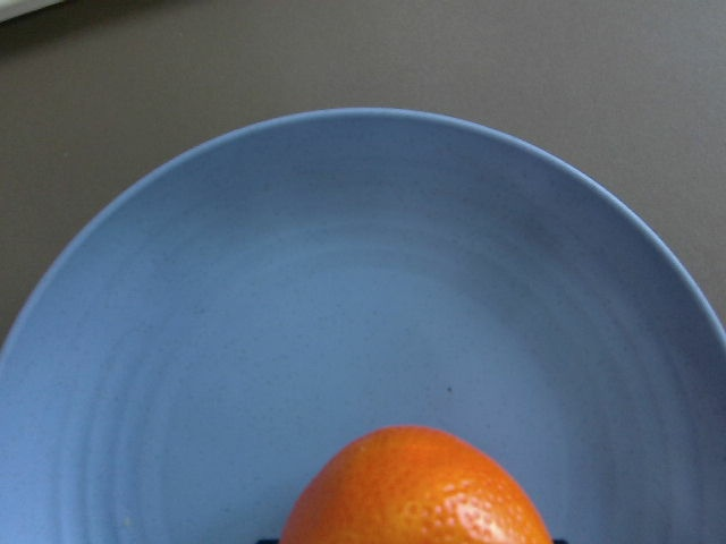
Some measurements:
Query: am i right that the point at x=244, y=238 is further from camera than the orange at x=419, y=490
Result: Yes.
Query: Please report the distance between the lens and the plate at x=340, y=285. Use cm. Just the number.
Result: 18.2
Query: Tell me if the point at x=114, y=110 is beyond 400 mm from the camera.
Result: No.
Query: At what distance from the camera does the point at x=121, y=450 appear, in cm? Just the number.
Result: 16.9
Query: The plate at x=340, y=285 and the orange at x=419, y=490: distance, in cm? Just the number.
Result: 8.4
